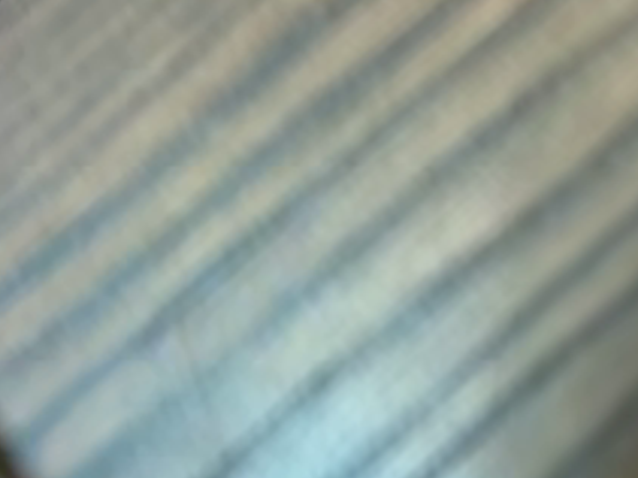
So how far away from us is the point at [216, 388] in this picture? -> 10.9 centimeters
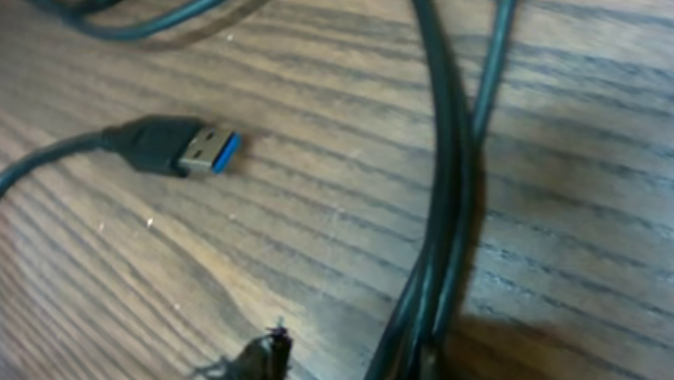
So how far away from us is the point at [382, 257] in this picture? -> 12.2 centimeters
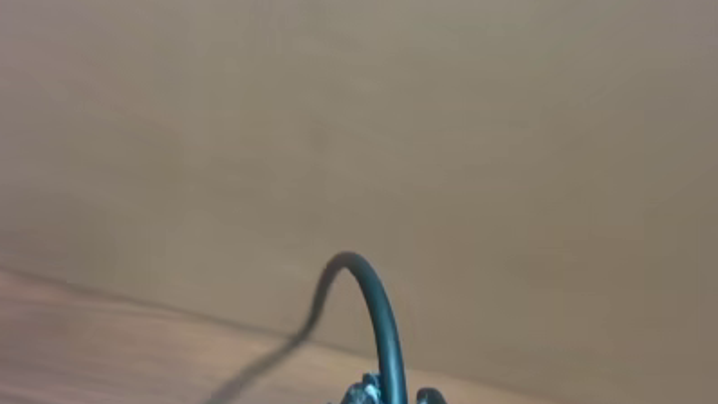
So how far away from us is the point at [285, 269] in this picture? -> 71.5 centimeters
